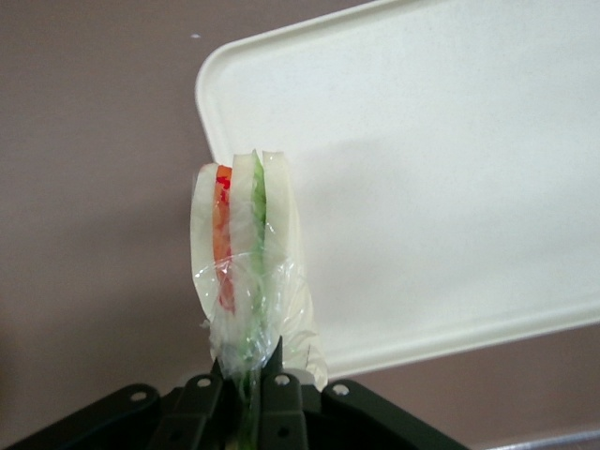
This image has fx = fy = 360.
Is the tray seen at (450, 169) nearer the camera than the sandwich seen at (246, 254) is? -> No.
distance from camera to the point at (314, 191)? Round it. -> 28 cm.
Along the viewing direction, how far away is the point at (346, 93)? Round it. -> 26 cm.
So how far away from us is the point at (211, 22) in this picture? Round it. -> 25 cm.
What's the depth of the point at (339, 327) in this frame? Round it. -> 31 cm.
